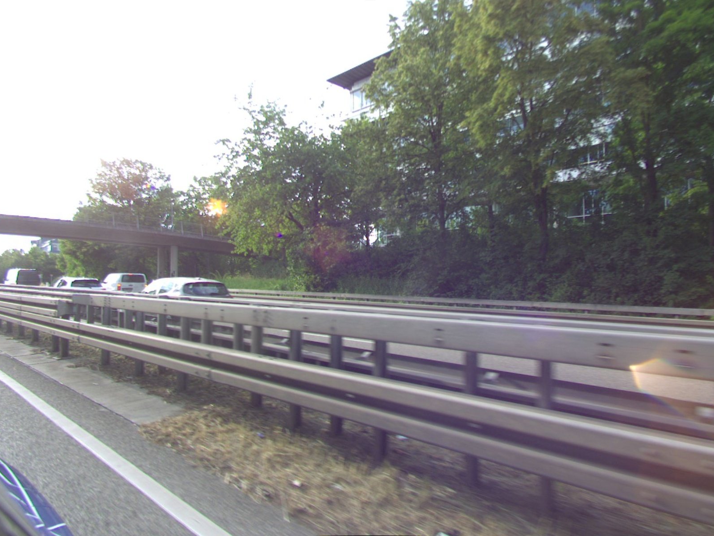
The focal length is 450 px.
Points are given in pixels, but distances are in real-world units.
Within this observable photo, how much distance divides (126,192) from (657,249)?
155 ft

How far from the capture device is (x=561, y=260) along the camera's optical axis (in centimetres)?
1532

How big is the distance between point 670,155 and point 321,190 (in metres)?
13.7

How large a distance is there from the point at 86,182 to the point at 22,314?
45977 mm

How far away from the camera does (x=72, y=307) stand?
7.92 meters

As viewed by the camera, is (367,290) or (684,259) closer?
(684,259)

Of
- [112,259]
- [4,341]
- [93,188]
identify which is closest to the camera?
[4,341]

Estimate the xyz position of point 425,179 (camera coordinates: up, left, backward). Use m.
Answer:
(3.45, -2.75, -17.79)

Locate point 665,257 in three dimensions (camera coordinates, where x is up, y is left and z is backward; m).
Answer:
(0.31, -9.33, -13.11)

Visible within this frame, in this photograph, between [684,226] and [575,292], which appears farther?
[575,292]

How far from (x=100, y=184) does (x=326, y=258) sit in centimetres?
3364

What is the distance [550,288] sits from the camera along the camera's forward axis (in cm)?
1583

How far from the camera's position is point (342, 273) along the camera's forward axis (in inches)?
1078

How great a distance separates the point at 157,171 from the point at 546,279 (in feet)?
154

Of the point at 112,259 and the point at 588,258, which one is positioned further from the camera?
the point at 112,259

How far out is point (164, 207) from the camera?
49.9 meters

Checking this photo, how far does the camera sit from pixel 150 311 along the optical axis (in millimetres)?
5755

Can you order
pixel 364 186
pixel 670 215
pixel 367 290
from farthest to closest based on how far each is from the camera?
pixel 367 290 → pixel 364 186 → pixel 670 215

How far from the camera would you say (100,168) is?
49564 mm

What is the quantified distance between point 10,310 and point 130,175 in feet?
140

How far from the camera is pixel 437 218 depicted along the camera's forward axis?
76.2 ft

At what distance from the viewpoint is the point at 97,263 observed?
55243mm

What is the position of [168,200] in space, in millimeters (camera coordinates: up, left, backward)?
(7159, 20622, -49486)
